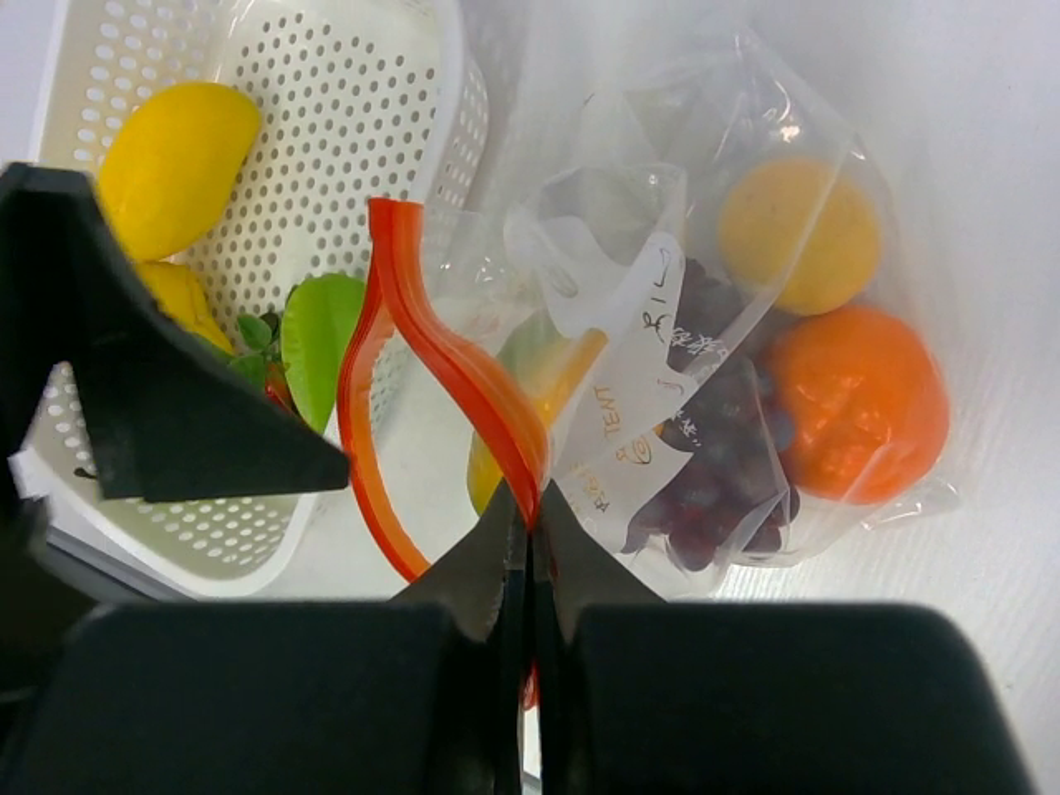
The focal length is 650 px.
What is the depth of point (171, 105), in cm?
35.4
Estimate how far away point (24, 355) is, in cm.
15.3
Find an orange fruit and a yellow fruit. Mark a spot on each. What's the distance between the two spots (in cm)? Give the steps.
Orange fruit: at (858, 381), depth ≈ 25.8 cm
Yellow fruit: at (178, 153), depth ≈ 35.7 cm
Offset across the image ≈ 35.3 cm
Depth offset = 35.7 − 25.8 = 9.9 cm
Straight-line distance = √(offset across the image² + depth offset²) = √(35.3² + 9.9²) = 36.7 cm
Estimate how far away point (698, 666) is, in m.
0.032
